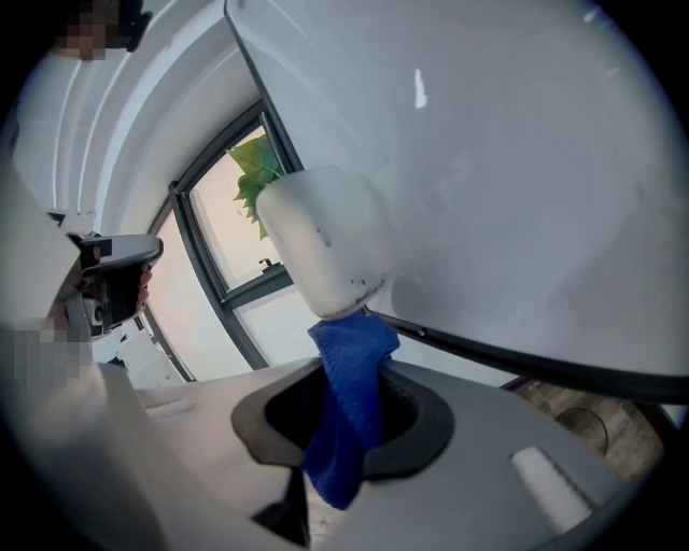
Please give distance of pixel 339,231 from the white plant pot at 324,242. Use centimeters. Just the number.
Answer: 1.3
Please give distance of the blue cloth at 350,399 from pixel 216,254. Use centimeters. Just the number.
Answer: 110.8
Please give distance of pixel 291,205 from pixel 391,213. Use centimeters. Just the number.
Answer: 6.4
